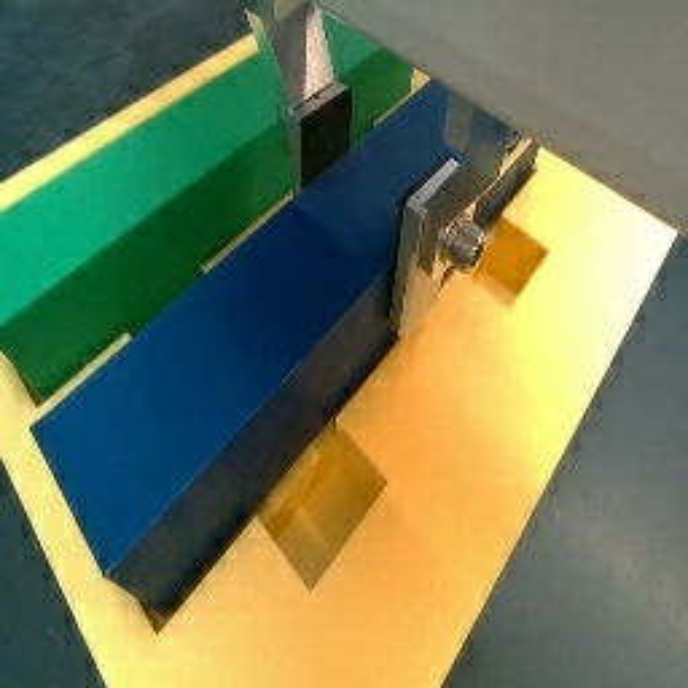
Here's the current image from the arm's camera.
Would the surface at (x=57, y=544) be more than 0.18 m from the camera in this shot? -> No
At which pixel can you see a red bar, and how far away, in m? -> I can't find the red bar in this picture.
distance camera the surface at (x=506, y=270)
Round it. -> 0.19 m
